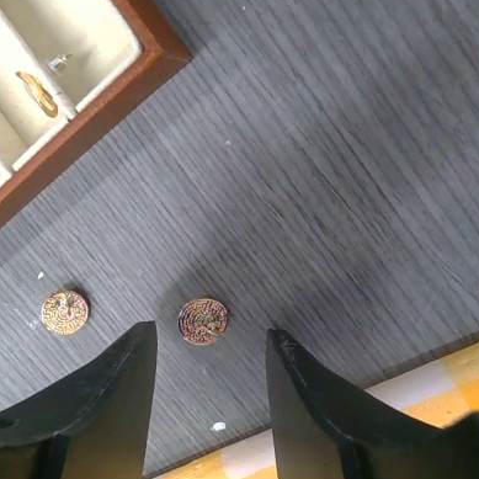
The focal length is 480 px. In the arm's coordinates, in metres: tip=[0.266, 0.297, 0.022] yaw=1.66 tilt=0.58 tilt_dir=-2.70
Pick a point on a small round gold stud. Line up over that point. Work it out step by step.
Small round gold stud: at (203, 320)
Going straight down, the gripper lands at: (210, 333)
Gap right in the image ~ -0.003 m
Gap up in the image ~ 0.004 m
Image right, in the arm's axes = (cos(yaw), sin(yaw)) = (cos(1.66), sin(1.66)) = (-0.089, 0.996)
Image up, in the arm's axes = (-sin(yaw), cos(yaw)) = (-0.996, -0.089)
Move = gap right * image right + gap up * image up = -0.003 * (-0.089, 0.996) + 0.004 * (-0.996, -0.089) = (-0.004, -0.003) m
Goal = tip + move = (0.266, 0.297) + (-0.004, -0.003) = (0.262, 0.294) m
Distance to move = sqrt((-0.004)**2 + (-0.003)**2) = 0.005 m
Lined up before moving (within 0.02 m)? 0.005 < 0.02, so yes
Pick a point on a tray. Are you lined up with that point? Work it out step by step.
Tray: at (19, 189)
Going straight down, the gripper lands at: (210, 333)
Gap right in the image ~ -0.050 m
Gap up in the image ~ 0.047 m
Image right, in the arm's axes = (cos(yaw), sin(yaw)) = (cos(1.66), sin(1.66)) = (-0.089, 0.996)
Image up, in the arm's axes = (-sin(yaw), cos(yaw)) = (-0.996, -0.089)
Move = gap right * image right + gap up * image up = -0.050 * (-0.089, 0.996) + 0.047 * (-0.996, -0.089) = (-0.042, -0.054) m
Goal = tip + move = (0.266, 0.297) + (-0.042, -0.054) = (0.224, 0.243) m
Distance to move = sqrt((-0.042)**2 + (-0.054)**2) = 0.068 m
Lined up (within 0.02 m)? 0.068 >= 0.02, so no
